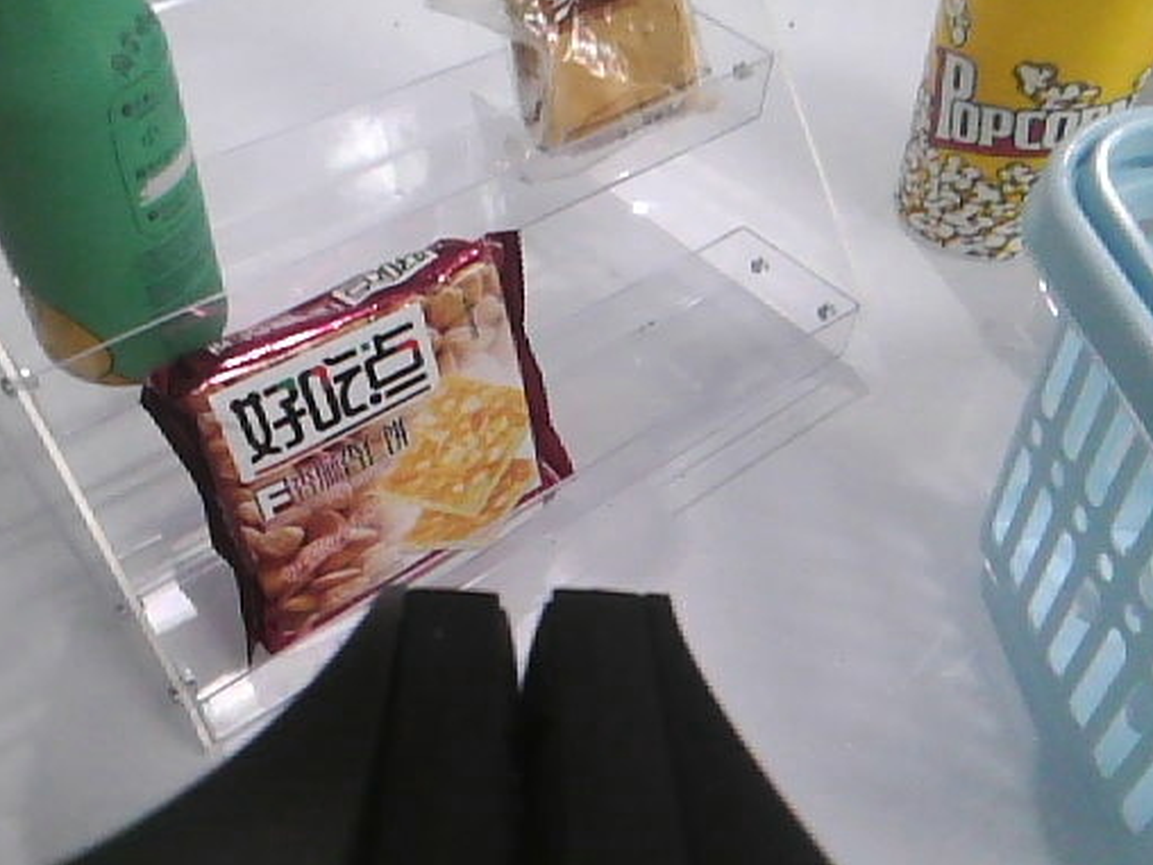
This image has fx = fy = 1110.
Prompt: How wide is the maroon-edged cracker packet, so I know how far to open the claw? [meters]
Response: 0.135

Prompt: I'd like to know which is nearer the camera: the popcorn cup or the basket.
Response: basket

Prompt: What's the spatial distance between the maroon-edged cracker packet at (359, 434) and the basket at (1117, 525)? [meters]
Response: 0.246

